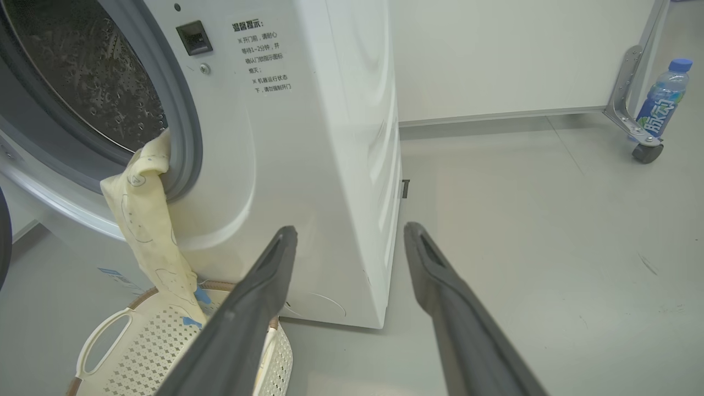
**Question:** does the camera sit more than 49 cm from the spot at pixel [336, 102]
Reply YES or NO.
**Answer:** NO

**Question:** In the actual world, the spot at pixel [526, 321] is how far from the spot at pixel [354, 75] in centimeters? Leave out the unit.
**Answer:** 45.5

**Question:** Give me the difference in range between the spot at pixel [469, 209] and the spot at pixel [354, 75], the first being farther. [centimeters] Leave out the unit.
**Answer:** 35.6

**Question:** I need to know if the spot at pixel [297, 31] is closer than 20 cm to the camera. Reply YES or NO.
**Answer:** YES

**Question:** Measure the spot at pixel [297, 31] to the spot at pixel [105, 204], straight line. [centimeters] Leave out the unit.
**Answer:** 41.1

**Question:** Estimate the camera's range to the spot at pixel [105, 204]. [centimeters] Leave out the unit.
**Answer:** 38.7

